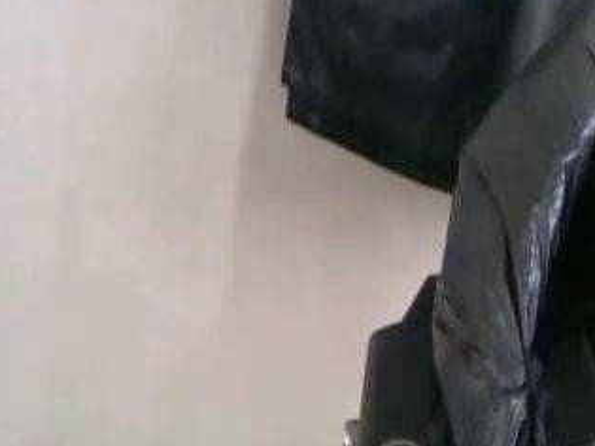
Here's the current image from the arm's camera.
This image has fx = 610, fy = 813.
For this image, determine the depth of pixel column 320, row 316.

51.5 cm, roughly.

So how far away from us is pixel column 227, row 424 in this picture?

The depth is 54.4 cm.

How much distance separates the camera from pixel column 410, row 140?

Depth: 33.7 cm.

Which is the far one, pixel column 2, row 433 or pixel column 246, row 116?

Pixel column 2, row 433 lies farther out.

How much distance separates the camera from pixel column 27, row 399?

Close to 48.6 cm.

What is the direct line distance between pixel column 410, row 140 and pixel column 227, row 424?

It comes to 29.3 cm.

